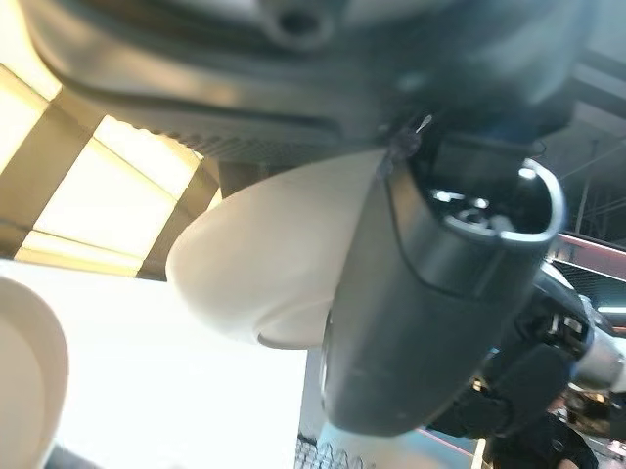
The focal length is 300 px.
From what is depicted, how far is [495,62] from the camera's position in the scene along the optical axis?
2.06 inches

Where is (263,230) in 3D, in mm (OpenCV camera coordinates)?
(-20, -5, 92)

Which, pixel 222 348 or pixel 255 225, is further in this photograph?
pixel 222 348

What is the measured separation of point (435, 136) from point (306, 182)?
35 millimetres

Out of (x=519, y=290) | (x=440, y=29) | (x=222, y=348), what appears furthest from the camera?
(x=222, y=348)

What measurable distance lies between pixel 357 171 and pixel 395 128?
0.014 meters

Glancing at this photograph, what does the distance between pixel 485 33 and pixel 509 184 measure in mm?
33

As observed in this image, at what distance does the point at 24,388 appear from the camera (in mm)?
215

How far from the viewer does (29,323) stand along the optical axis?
231 mm

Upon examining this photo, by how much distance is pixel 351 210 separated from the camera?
0.268 ft

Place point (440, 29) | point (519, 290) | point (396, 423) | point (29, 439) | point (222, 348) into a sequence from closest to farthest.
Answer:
point (440, 29) → point (519, 290) → point (396, 423) → point (29, 439) → point (222, 348)

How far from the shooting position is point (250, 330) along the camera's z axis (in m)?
0.119

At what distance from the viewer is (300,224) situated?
8.8 centimetres

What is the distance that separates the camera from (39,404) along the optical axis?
21.1 centimetres

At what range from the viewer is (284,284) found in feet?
0.327

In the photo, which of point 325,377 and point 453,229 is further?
point 325,377

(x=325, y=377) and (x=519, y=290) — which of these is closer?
(x=519, y=290)

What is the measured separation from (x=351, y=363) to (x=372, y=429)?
0.085 feet

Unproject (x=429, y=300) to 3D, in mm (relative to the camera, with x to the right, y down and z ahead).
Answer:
(23, 12, 67)

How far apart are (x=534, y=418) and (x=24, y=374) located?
1.277ft

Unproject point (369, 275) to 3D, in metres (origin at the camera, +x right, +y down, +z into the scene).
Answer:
(0.011, 0.007, 0.078)

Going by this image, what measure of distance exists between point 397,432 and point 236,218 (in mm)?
84

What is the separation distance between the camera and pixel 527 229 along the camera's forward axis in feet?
0.203
